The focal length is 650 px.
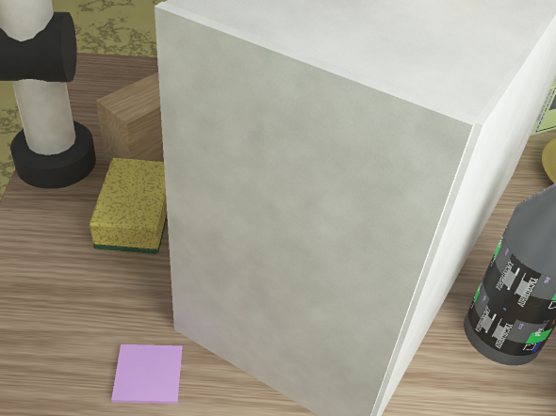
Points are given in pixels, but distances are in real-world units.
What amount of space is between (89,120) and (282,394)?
41.5 centimetres

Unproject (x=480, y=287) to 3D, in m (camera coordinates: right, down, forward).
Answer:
(0.169, 0.067, 0.555)

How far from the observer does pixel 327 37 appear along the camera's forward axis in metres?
0.340

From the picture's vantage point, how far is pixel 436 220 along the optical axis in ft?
1.100

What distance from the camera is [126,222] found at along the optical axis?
0.598 metres

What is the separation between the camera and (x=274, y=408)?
1.691 ft

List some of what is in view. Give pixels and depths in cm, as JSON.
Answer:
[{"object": "sponge", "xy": [131, 207], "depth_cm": 61.3}, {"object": "tile", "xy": [147, 374], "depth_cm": 52.4}, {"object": "bottle", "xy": [540, 264], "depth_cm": 47.9}]

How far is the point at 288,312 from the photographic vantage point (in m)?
0.453

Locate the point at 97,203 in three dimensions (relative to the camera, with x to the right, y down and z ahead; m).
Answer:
(-0.172, -0.004, 0.613)

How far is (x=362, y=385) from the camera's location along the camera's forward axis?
0.457 m

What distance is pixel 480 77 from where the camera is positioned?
32.2cm

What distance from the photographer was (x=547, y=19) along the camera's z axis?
0.371m

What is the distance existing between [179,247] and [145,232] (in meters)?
0.129
